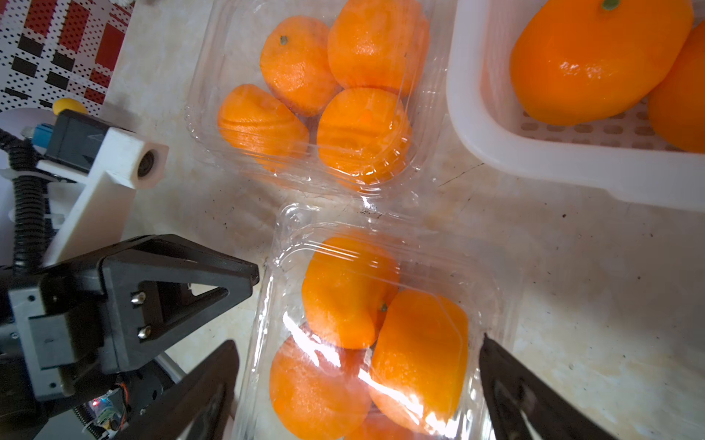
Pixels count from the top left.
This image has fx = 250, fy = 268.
If the gripper stays where it is, which is farther from its fingertips, the white basket at (610, 153) or the orange at (596, 51)? -> The orange
Horizontally, relative to the container at (243, 22), is the white basket at (610, 153) left or right in the picture? -> Right
In this wrist-camera image, is the orange at (596, 51) closer to the camera than the container at (243, 22) or farther from it? -> Closer
To get the white basket at (610, 153) onto the container at (243, 22), is the required image direction down or up? -> Up
